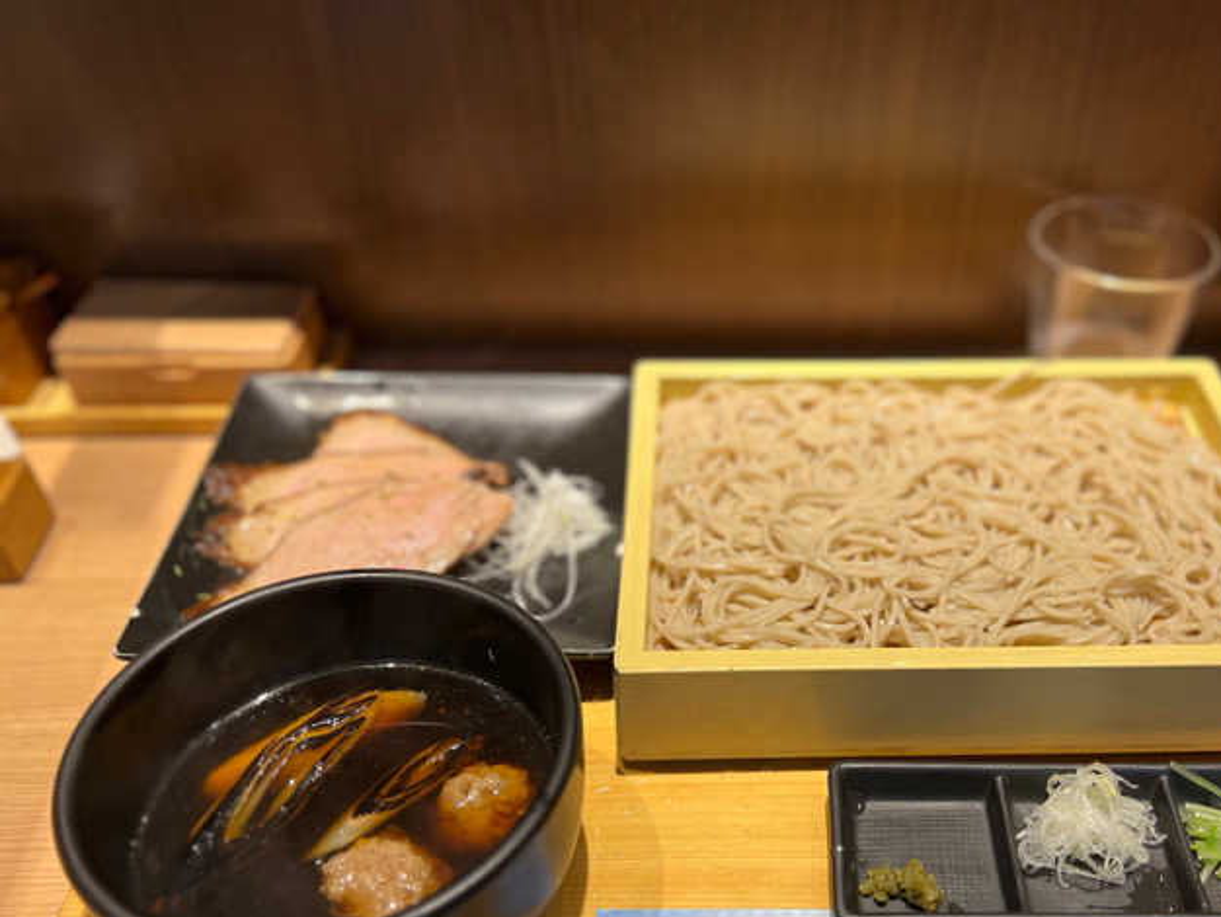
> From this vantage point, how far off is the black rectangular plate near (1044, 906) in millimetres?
460 mm
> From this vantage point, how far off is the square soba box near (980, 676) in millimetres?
473 mm
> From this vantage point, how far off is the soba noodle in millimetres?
543 mm
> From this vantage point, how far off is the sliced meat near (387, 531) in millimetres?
547 mm
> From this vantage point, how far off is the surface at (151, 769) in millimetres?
435 mm
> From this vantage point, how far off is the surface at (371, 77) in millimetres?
592 mm
